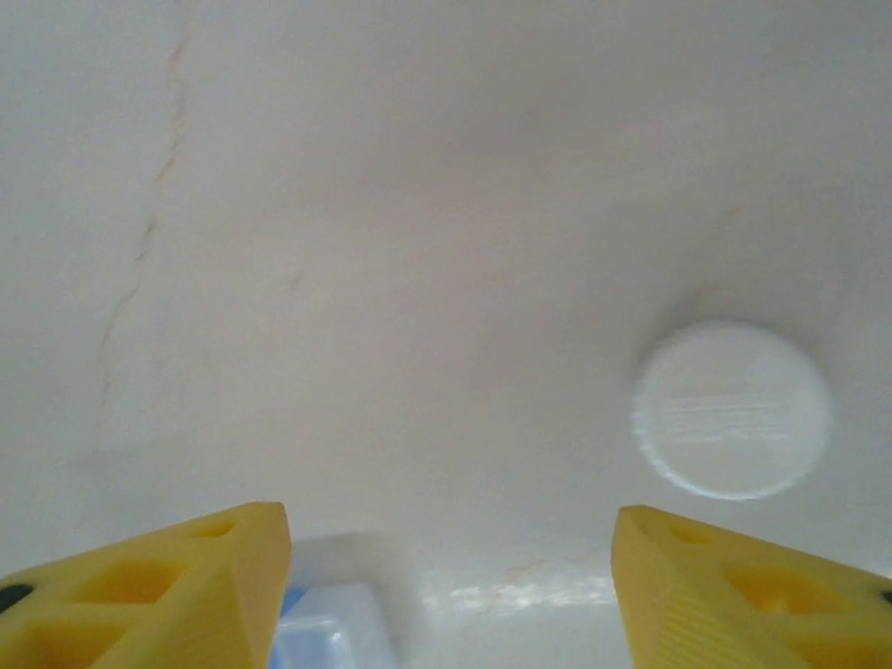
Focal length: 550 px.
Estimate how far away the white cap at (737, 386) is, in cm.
13.3
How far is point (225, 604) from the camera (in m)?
0.069
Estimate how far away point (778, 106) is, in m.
0.124
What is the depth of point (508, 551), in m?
0.163
